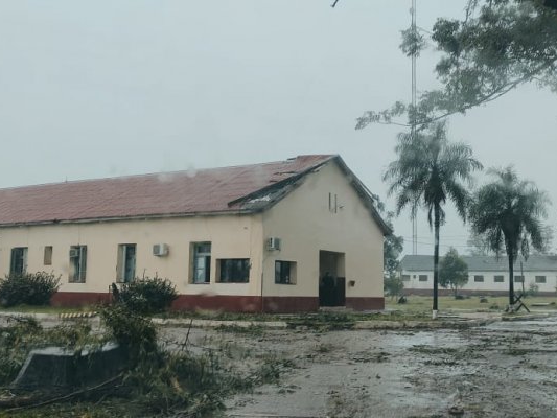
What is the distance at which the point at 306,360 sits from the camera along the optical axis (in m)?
10.9

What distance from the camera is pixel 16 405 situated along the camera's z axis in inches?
267

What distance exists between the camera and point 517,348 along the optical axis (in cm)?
1300

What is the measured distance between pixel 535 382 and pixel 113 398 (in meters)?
5.36

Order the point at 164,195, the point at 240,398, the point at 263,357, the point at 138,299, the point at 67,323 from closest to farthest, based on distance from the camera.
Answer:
the point at 240,398 < the point at 67,323 < the point at 263,357 < the point at 138,299 < the point at 164,195

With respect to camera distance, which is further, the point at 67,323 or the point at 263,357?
the point at 263,357

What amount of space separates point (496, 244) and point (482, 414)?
94.8 ft

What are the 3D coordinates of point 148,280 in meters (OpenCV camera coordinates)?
(-4.57, 2.53, 22.91)

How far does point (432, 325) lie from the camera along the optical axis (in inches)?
774

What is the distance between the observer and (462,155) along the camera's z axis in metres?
25.3

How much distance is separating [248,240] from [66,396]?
53.6 ft

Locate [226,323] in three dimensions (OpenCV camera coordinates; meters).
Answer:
(-1.45, 3.18, 18.07)

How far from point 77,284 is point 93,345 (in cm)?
2094

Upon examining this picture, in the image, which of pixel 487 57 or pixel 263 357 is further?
pixel 263 357

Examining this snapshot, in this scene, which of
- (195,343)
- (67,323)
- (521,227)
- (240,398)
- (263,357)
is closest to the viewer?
(240,398)

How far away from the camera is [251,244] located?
2320 cm

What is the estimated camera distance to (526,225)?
1327 inches

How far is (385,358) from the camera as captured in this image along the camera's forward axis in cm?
1104

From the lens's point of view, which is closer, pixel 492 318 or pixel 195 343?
pixel 195 343

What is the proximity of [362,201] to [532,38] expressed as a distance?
22547 mm

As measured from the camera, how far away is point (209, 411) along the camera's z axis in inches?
272

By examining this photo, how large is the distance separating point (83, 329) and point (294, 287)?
16.9 metres

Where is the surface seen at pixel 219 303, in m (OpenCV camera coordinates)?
(-2.12, 3.42, 23.52)
